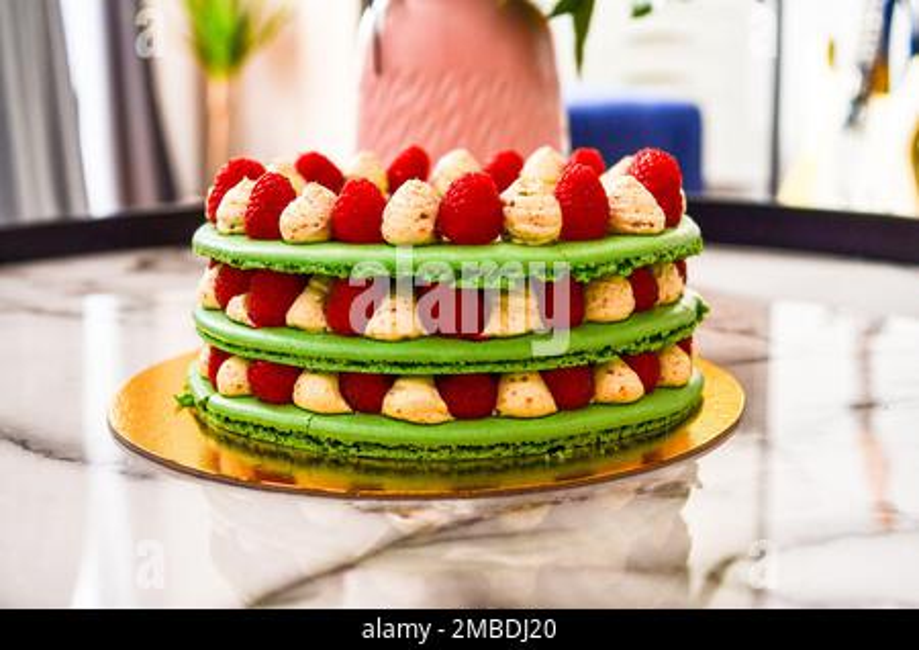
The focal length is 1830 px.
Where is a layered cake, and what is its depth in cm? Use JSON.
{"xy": [446, 303], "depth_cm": 63.7}
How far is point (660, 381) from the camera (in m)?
0.690
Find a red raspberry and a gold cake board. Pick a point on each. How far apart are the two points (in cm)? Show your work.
Red raspberry: pixel (660, 180), depth ~ 68.6 cm
Gold cake board: pixel (293, 471), depth ~ 63.0 cm
Difference across the image ~ 16.9 cm
Depth difference = 68.6 - 63.0 = 5.6 cm
Straight-line distance = sqrt(difference across the image**2 + depth difference**2) = sqrt(16.9**2 + 5.6**2) = 17.8 cm
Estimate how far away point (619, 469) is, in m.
0.629
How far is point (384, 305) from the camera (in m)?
0.638
